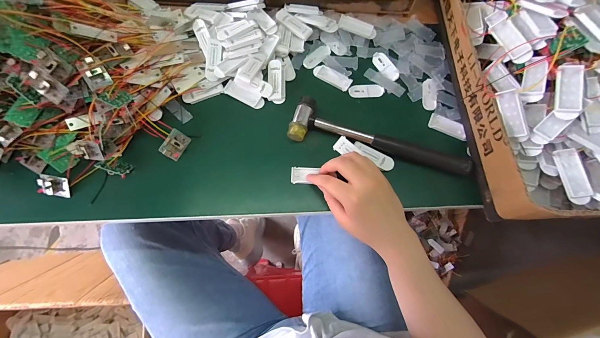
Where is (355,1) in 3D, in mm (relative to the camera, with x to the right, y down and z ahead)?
(81, -247, 408)

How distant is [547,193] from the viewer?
318mm

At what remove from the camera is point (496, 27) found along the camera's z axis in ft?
1.07

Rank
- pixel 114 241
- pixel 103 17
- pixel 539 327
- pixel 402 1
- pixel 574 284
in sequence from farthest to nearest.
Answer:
pixel 539 327
pixel 574 284
pixel 114 241
pixel 402 1
pixel 103 17

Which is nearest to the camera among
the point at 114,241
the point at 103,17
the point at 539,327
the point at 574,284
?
the point at 103,17

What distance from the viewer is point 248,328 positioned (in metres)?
0.47

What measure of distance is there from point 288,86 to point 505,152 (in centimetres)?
27.6

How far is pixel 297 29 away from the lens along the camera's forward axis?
15.88 inches

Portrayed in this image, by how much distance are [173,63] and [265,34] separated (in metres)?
0.14

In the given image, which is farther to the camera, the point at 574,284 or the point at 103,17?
the point at 574,284

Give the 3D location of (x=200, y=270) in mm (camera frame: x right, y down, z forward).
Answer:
(-179, 184, 500)

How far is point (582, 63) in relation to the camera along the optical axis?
0.28 m

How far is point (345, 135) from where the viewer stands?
36.6 centimetres

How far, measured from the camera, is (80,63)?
0.34 meters

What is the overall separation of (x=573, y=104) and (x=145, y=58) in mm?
494

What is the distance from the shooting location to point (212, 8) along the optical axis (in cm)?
40.7

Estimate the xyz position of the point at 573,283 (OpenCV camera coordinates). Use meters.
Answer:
(0.883, 0.368, 0.892)

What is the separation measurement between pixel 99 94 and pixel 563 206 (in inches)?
22.23

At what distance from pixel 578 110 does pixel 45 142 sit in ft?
2.00

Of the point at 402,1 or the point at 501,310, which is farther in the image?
the point at 501,310

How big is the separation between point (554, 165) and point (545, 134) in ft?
0.12

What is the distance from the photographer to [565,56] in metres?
0.30
